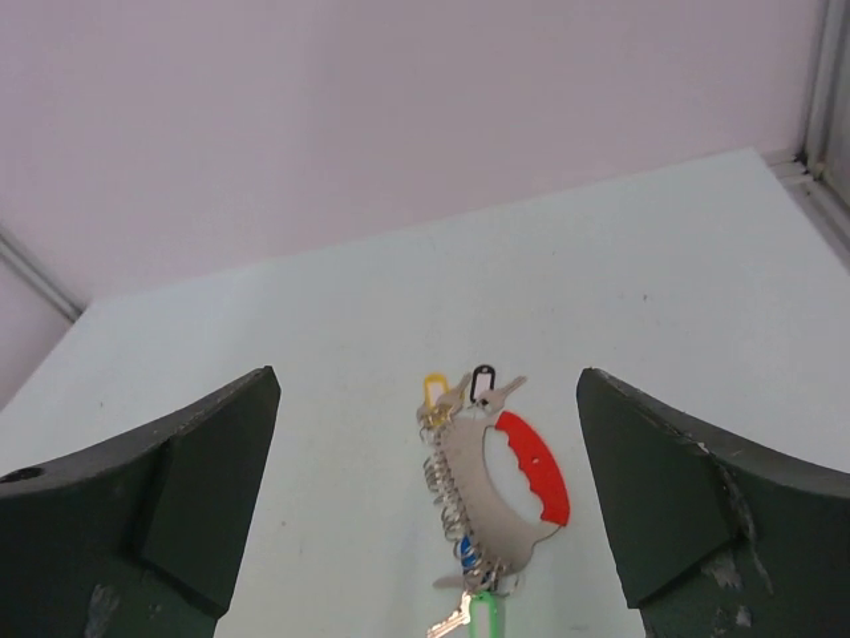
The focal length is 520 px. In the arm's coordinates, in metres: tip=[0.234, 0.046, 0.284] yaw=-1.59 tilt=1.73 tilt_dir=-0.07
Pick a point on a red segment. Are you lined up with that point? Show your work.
Red segment: at (538, 464)
Going straight down, the gripper lands: below the picture
Error right in the picture ≈ -0.004 m
Error up in the picture ≈ 0.141 m
Picture right, in the arm's axes = (cos(yaw), sin(yaw)) = (cos(-1.59), sin(-1.59)) = (-0.019, -1.000)
Picture up, in the arm's axes = (-sin(yaw), cos(yaw)) = (1.000, -0.019)
Move = error right · picture right + error up · picture up = -0.004 · (-0.019, -1.000) + 0.141 · (1.000, -0.019) = (0.141, 0.001) m
Target = tip + move = (0.234, 0.046) + (0.141, 0.001) = (0.375, 0.047) m
Distance to move = √(0.141² + 0.001²) = 0.141 m
Lined up (within 0.02 m)? 0.141 ≥ 0.02, so no
